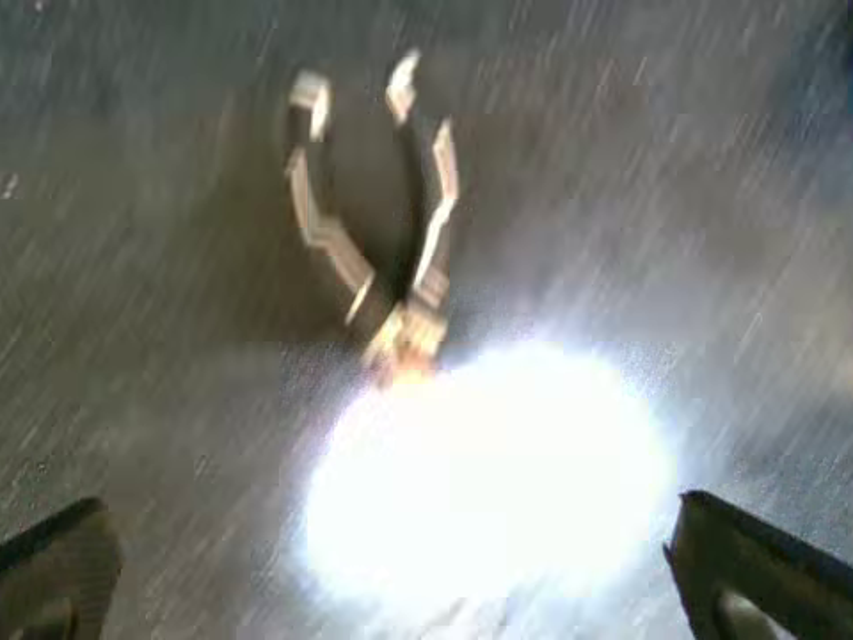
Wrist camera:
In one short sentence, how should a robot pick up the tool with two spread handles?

Close the gripper around the area where the two handles meet, then lift slowly.

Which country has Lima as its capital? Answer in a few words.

Peru

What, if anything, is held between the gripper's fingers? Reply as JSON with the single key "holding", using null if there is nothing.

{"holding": null}

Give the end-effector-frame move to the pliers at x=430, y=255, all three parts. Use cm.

right 1.0 cm; up 0.1 cm; forward 13.3 cm

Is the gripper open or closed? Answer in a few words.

It is open

